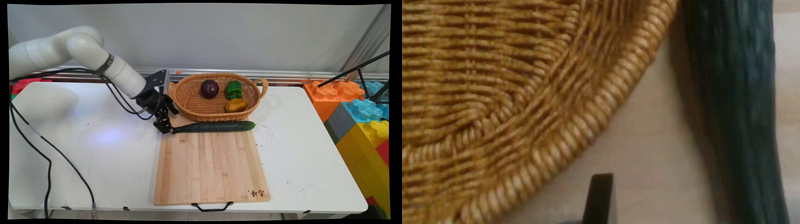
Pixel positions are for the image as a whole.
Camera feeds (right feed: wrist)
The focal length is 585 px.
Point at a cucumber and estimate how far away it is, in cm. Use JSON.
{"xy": [741, 78], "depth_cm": 21.7}
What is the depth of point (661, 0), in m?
0.177
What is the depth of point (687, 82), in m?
0.241
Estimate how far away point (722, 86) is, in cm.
21.9
